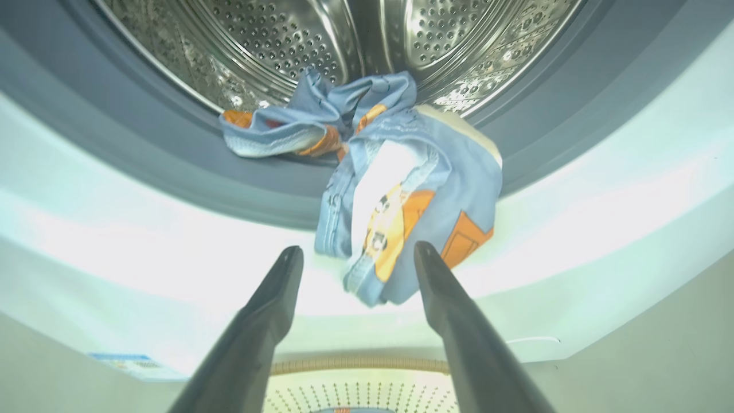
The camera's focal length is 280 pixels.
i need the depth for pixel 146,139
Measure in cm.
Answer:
15.8
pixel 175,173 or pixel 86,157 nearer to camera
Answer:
pixel 86,157
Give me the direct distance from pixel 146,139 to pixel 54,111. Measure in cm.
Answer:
4.3
